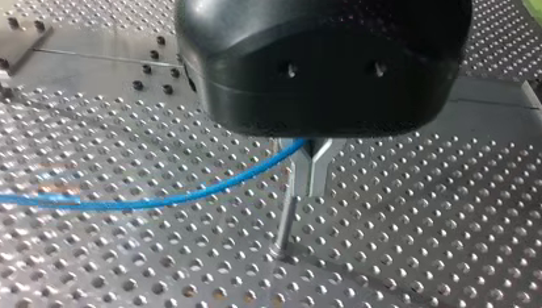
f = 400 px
* **camera proximity the spot at pixel [386, 169] vs the spot at pixel [485, 278]:** spot at pixel [485, 278]
* **camera range to the spot at pixel [407, 286] (centimetres):** 28.6
* **est. distance the spot at pixel [117, 110] to the post at [285, 222] (centimetres):** 21.8
* **the post at [285, 222] range from camera (centimetres):** 27.0
* **farther object (the spot at pixel [106, 171] | the spot at pixel [85, 28]):** spot at pixel [85, 28]
* **depth of the spot at pixel [117, 110] (centimetres):** 39.2
